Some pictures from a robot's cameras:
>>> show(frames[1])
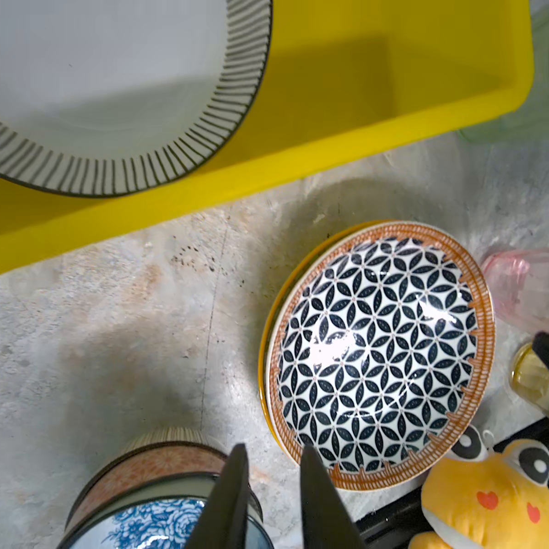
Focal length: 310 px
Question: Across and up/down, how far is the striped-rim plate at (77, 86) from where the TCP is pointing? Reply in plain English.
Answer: To center the striped-rim plate at (77, 86) on the tool axis, the gripper moves 0.111 meters left and 0.103 meters up.

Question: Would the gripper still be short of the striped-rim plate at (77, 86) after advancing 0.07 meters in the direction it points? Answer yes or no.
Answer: yes

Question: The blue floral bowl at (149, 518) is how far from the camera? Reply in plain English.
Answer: From the look of it, the blue floral bowl at (149, 518) is 0.152 meters from the camera.

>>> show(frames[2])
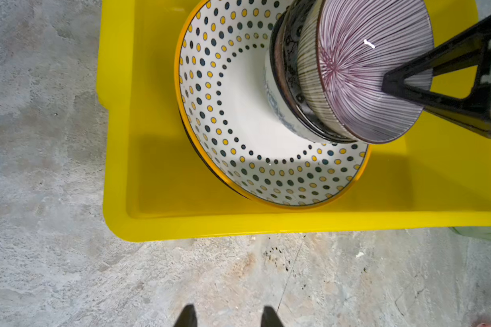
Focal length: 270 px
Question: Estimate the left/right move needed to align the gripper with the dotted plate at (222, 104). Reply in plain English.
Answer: Measured left/right from the fingertips, the dotted plate at (222, 104) sits 0.001 meters left.

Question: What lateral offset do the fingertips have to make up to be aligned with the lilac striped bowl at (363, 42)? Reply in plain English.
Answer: Lining my fingers up with the lilac striped bowl at (363, 42) takes a sideways move of 0.106 meters right.

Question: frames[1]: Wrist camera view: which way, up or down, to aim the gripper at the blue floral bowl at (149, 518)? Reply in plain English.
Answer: To point straight at the blue floral bowl at (149, 518), the robot's hand shifts in its camera picture down.

